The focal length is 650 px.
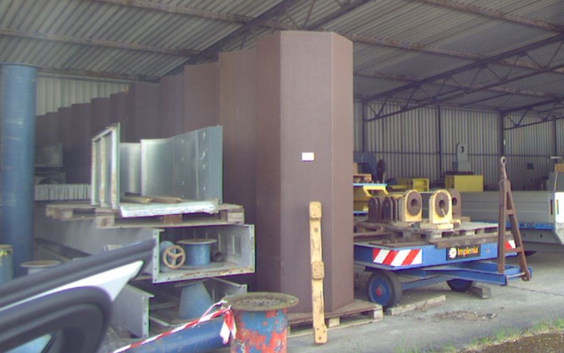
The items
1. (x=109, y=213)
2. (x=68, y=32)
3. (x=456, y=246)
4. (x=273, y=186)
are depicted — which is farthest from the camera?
(x=68, y=32)

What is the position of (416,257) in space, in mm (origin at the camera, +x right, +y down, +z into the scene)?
(1352, 782, 6370)

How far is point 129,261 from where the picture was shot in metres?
5.79

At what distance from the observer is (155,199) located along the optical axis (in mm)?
6160

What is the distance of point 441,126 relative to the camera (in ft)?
81.3

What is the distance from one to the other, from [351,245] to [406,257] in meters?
0.57

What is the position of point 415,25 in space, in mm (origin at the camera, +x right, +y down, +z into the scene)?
(3239, -3496, 15269)

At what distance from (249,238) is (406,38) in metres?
11.8

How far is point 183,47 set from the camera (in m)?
16.4

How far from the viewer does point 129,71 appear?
60.3 ft

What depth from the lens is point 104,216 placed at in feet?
17.8

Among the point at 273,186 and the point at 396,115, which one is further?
the point at 396,115

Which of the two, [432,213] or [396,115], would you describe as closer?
[432,213]

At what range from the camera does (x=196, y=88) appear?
25.6 ft

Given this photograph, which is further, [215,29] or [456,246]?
[215,29]

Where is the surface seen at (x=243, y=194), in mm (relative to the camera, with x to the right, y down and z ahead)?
(-386, 181, 6874)

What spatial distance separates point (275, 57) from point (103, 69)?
13.1 m

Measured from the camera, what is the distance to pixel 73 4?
520 inches

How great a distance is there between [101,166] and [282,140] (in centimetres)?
240

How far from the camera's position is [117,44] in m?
15.6

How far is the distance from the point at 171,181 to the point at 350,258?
203 centimetres

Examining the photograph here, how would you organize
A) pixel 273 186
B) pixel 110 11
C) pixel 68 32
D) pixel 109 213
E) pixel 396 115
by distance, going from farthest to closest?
pixel 396 115 → pixel 68 32 → pixel 110 11 → pixel 273 186 → pixel 109 213

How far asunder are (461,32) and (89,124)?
364 inches
